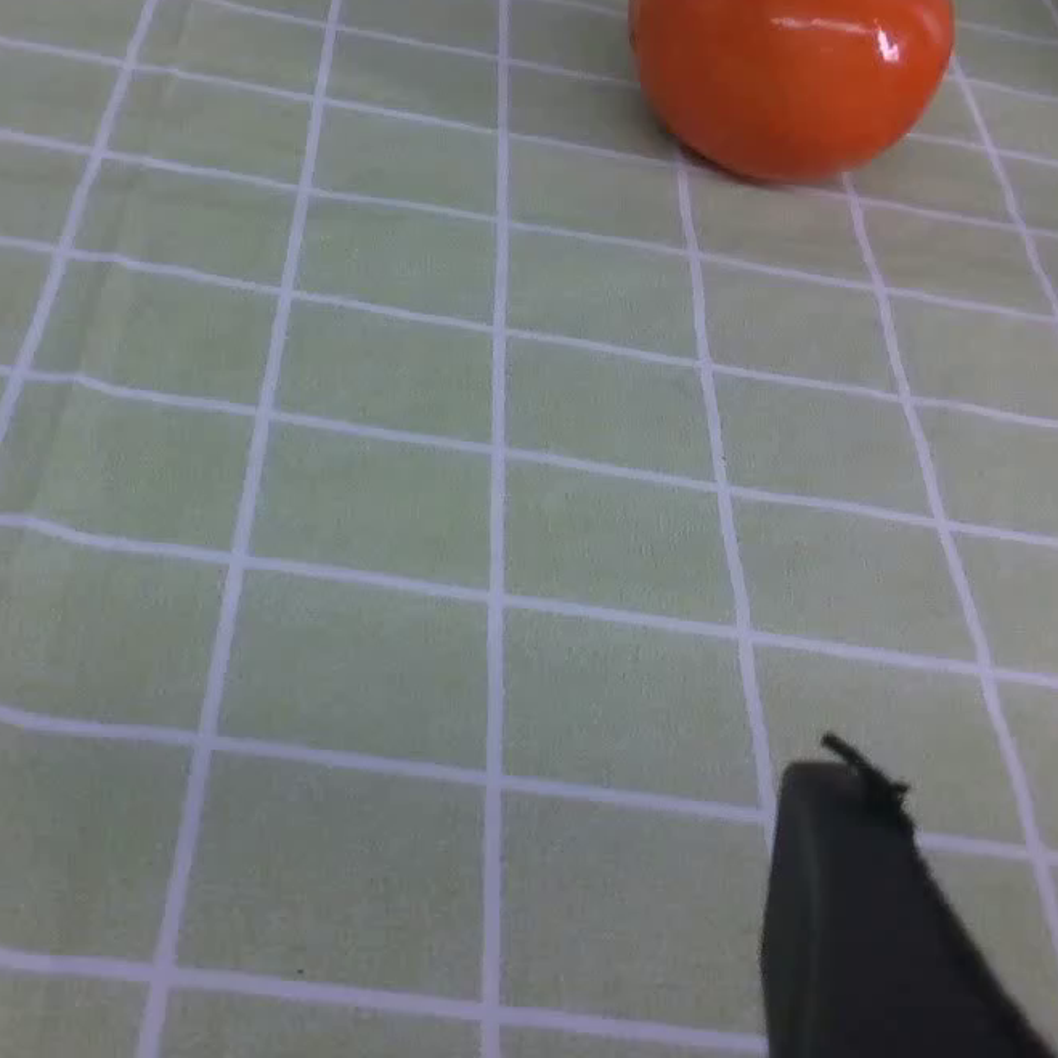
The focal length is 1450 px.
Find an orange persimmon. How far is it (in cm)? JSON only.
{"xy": [789, 37], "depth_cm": 33.6}
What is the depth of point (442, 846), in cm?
22.7
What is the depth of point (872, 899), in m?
0.094
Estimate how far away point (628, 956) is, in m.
0.221
